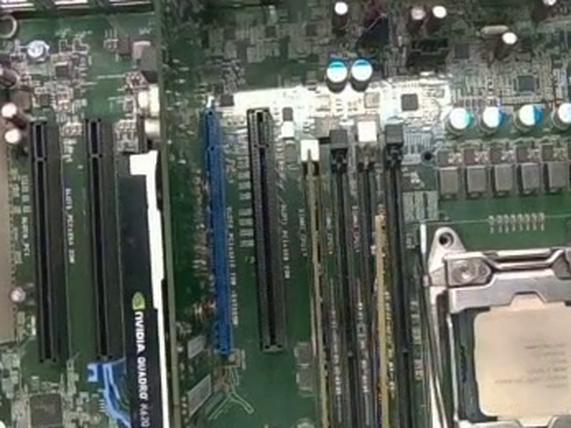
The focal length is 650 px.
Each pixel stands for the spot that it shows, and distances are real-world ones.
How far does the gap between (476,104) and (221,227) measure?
0.11 meters

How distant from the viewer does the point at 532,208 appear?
0.24 m

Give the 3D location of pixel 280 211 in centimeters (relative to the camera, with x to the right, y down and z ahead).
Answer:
(-0.1, -0.1, 25.2)

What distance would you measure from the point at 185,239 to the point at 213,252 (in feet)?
0.13

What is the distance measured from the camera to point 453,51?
252 mm

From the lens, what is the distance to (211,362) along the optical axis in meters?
0.22

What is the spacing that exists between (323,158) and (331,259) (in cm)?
3.8

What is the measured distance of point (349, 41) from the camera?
0.837ft

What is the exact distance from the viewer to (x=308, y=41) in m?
0.26

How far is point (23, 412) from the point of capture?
9.91 inches

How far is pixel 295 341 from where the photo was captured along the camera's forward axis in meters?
0.25

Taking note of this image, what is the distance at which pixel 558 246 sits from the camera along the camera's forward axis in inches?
9.53

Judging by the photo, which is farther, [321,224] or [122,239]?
[321,224]

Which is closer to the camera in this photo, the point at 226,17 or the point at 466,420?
the point at 466,420

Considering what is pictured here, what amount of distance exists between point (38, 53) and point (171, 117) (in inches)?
4.05

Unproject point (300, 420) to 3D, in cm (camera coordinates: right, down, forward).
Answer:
(0.6, 7.8, 24.4)

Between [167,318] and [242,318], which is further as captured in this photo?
[242,318]

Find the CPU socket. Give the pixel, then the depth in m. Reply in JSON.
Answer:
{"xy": [530, 359], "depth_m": 0.233}
